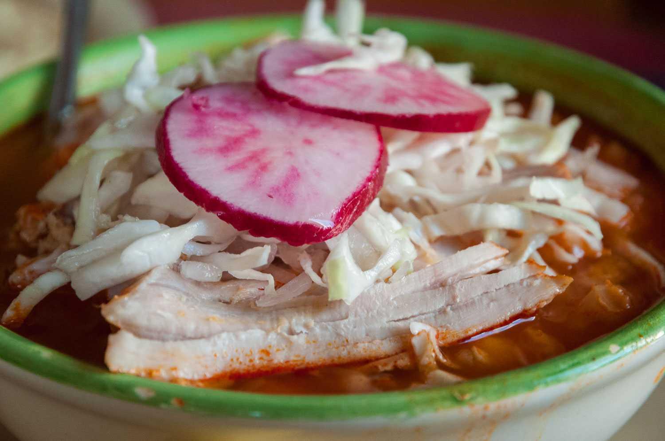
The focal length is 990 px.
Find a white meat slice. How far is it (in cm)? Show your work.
Location: (325, 337)
Edge pixels: (112, 370), (568, 284)
Span in pixels = sqrt((568 - 112)^2 + (370 - 284)^2) = 464 px
Real span ≈ 7.2 cm
Distance = focal length * real span / span in pixels = 990 * 7.2 / 464 = 15.4 cm
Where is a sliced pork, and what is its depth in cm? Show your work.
Location: (319, 320)
Edge pixels: (106, 353), (565, 287)
Span in pixels = sqrt((565 - 106)^2 + (353 - 287)^2) = 464 px
Real span ≈ 7.2 cm
Distance = focal length * real span / span in pixels = 990 * 7.2 / 464 = 15.4 cm
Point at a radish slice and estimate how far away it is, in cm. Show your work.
Location: (368, 91)
Edge pixels: (259, 67), (488, 115)
Span in pixels = sqrt((488 - 259)^2 + (115 - 67)^2) = 234 px
Real span ≈ 4.3 cm
Distance = focal length * real span / span in pixels = 990 * 4.3 / 234 = 18.2 cm
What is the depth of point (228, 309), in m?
0.16
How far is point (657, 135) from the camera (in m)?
0.21
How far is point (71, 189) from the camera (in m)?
0.18
